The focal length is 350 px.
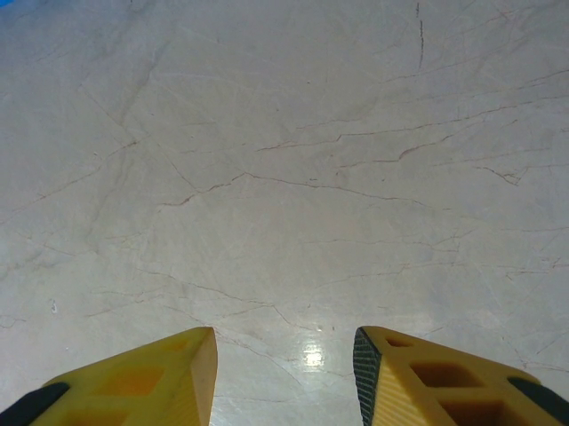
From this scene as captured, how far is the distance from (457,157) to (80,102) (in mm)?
245

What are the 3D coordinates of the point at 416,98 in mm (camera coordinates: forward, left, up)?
(181, -71, 61)

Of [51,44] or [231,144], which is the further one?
[51,44]

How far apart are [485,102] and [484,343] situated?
12.9cm

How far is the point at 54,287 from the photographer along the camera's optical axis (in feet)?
0.92

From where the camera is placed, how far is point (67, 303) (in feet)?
0.91

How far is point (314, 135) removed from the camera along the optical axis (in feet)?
0.66

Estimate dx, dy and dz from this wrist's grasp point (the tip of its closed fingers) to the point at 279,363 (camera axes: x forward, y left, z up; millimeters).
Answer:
(138, 2, -64)

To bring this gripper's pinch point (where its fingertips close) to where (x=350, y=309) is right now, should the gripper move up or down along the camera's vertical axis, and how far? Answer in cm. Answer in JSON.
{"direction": "down", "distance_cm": 2.2}

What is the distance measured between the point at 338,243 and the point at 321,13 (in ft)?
0.42

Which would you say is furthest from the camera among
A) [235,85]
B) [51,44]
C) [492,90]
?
[51,44]

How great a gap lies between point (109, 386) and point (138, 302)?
0.21 metres

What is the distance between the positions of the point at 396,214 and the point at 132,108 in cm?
18.2

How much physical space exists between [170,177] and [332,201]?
4.26 inches

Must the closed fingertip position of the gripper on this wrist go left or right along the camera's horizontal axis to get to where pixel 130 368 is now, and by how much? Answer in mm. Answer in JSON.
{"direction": "left", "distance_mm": 32}

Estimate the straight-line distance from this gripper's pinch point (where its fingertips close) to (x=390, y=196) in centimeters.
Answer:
12.5

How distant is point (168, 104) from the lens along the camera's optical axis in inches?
8.79

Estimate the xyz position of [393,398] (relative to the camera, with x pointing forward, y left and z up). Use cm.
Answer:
(6.5, -2.1, -3.4)

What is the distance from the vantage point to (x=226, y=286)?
23.3cm

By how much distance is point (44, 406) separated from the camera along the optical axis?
5.6 cm

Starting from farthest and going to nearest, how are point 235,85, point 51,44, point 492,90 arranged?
point 51,44, point 235,85, point 492,90

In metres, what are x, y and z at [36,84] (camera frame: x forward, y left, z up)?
(0.252, 0.178, 0.094)

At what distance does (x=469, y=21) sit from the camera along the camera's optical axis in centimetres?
16.9

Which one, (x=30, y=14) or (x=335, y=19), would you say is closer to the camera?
(x=335, y=19)

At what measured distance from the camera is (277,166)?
0.21 m

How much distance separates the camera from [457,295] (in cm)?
19.1

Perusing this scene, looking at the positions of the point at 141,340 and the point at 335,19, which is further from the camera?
the point at 141,340
